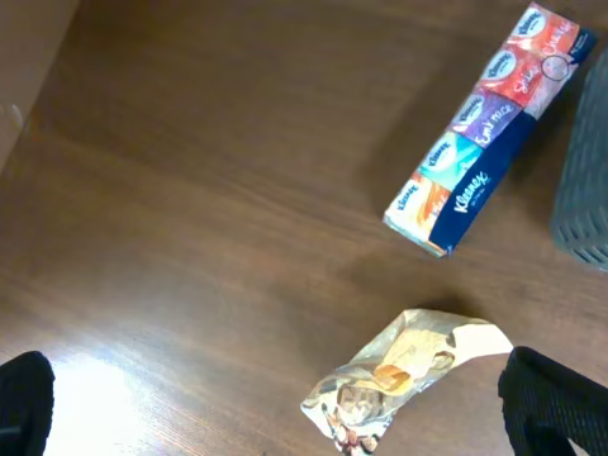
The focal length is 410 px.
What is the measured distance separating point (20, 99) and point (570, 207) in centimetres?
65.9

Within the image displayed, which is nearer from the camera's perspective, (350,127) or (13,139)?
(350,127)

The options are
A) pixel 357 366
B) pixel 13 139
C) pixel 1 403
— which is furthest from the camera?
pixel 13 139

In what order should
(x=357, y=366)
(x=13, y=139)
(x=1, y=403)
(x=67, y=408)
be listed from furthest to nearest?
(x=13, y=139) > (x=67, y=408) > (x=357, y=366) > (x=1, y=403)

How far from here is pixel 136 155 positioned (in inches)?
20.43

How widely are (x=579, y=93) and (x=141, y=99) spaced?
52.2 cm

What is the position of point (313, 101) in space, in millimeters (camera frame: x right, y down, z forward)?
(11, -152, 497)

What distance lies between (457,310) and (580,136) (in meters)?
0.205

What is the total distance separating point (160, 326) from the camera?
47.5cm

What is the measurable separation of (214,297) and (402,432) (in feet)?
0.809

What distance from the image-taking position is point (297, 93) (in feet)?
1.646

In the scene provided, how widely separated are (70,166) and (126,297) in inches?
7.59

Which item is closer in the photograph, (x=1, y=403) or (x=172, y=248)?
(x=1, y=403)

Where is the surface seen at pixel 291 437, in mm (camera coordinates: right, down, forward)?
(-13, 222, 434)

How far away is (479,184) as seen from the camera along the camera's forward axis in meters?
0.393

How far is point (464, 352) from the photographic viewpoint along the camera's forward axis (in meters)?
0.406

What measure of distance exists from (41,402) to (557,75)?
47.4 cm

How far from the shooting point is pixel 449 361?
383 mm

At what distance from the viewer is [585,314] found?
16.34 inches

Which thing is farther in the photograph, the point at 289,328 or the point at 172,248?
the point at 172,248

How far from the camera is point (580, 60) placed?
1.326ft

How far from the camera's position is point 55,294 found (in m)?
0.502

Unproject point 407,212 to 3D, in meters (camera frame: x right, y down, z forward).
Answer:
(0.099, -0.015, 0.400)
